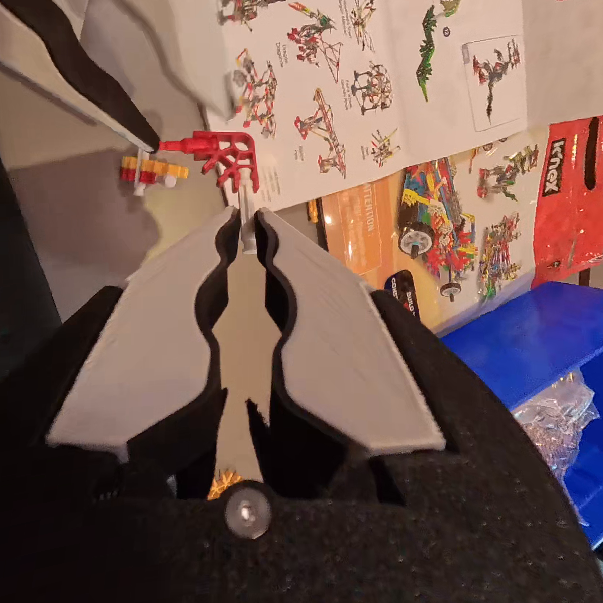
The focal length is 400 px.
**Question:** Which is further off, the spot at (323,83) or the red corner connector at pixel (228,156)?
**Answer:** the spot at (323,83)

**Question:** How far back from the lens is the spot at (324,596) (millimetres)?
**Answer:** roughly 49 mm

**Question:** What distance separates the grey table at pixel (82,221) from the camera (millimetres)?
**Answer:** roughly 215 mm

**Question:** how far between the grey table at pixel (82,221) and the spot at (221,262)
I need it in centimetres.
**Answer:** roughly 16 cm

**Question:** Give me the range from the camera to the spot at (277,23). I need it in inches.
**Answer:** roughly 9 in

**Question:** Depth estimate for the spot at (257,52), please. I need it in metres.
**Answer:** roughly 0.22 m

